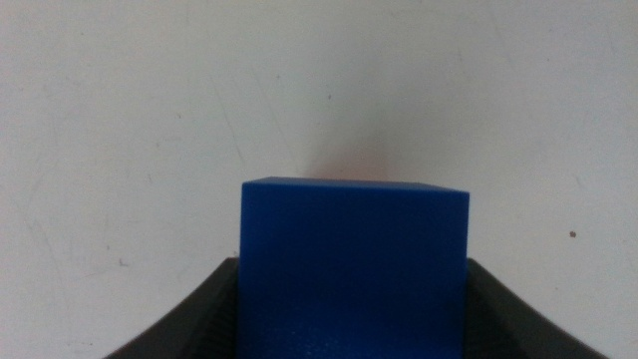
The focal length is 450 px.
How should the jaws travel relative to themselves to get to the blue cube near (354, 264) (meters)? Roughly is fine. To get to the blue cube near (354, 264): 0.00 meters to the right, 0.02 meters up and 0.01 meters back.
